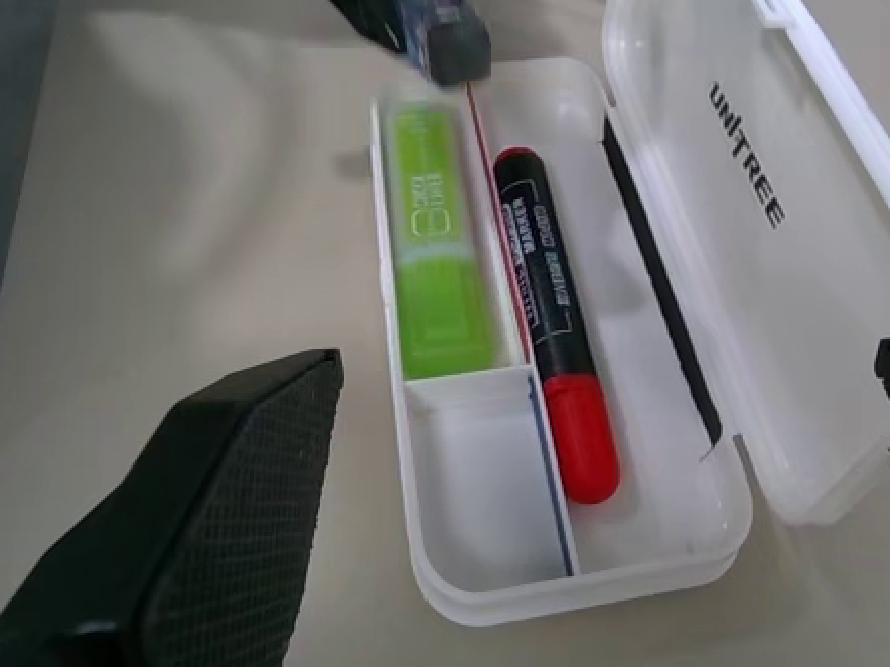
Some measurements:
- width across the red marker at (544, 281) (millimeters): 15
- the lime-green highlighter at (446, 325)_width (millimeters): 25
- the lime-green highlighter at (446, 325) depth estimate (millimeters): 223
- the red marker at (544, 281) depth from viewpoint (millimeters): 231
